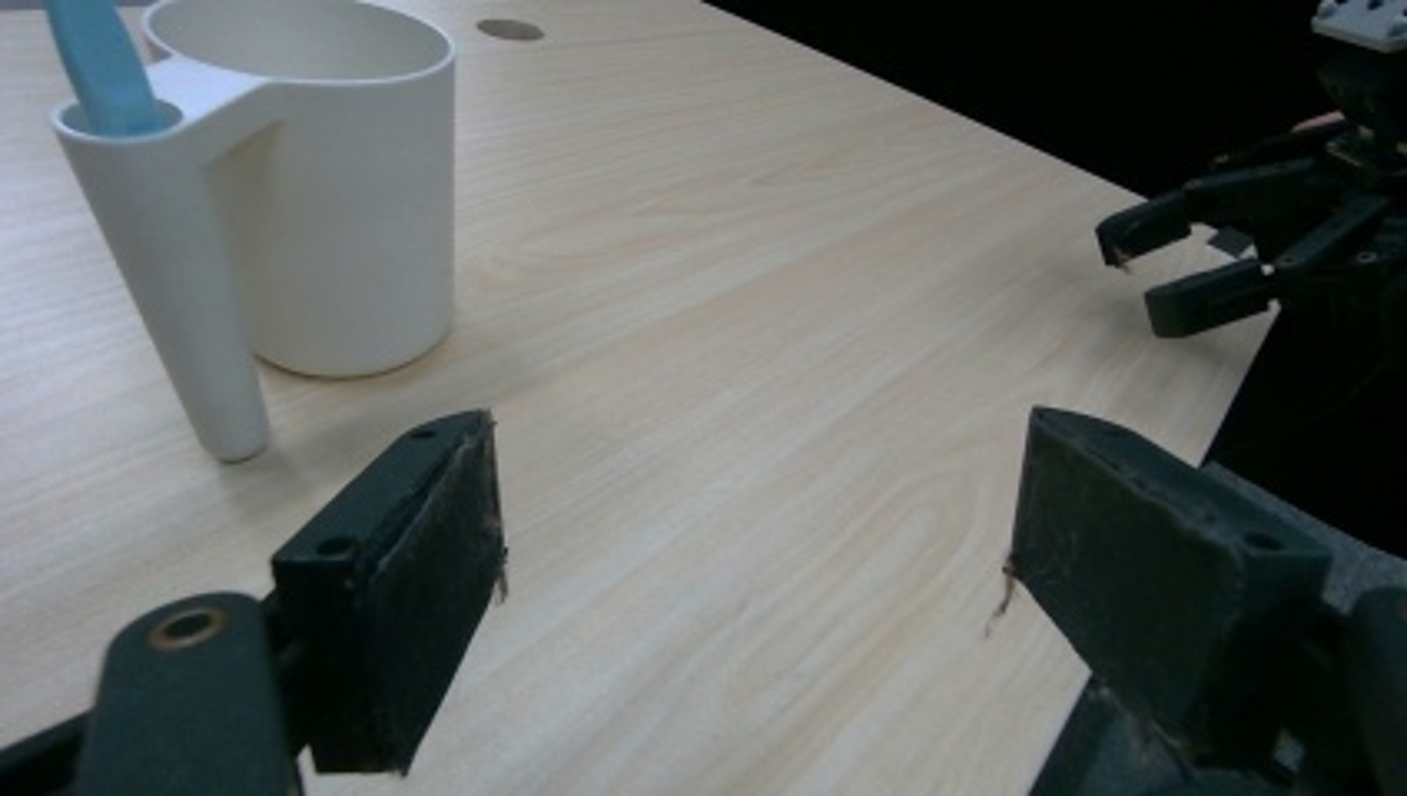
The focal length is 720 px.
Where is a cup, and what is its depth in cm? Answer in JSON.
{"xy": [343, 184], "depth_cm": 18.7}
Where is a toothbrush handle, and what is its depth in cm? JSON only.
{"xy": [104, 64], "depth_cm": 12.7}
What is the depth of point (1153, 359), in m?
0.351
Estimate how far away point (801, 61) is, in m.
0.618
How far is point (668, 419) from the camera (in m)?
0.249
